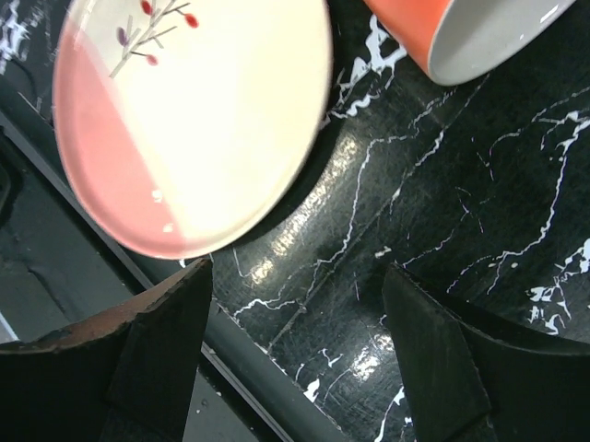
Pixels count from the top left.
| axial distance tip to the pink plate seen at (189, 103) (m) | 0.12 |
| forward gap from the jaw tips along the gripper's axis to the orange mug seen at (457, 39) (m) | 0.06 |
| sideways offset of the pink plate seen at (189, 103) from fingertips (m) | left 0.06 |
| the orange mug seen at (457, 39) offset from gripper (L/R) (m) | right 0.06 |
